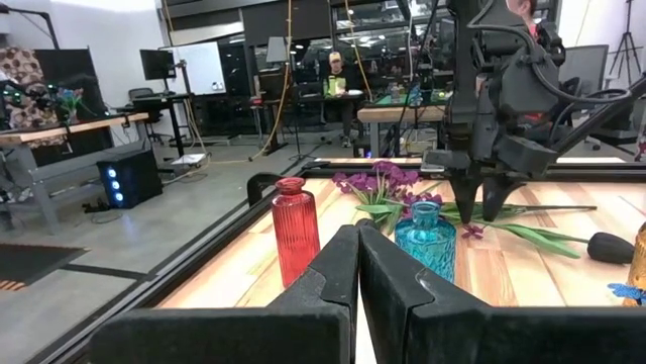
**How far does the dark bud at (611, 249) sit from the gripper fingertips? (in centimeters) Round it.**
approx. 44 cm

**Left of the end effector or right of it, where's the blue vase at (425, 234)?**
right

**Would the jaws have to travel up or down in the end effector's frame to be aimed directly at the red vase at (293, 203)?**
down

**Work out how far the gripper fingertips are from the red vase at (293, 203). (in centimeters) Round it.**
approx. 26 cm

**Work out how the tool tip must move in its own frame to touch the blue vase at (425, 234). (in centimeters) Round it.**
9 cm to the right, 10 cm down, 20 cm forward

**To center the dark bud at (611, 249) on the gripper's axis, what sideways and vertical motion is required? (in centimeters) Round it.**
33 cm to the right, 15 cm down

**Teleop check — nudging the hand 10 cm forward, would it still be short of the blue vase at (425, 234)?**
yes

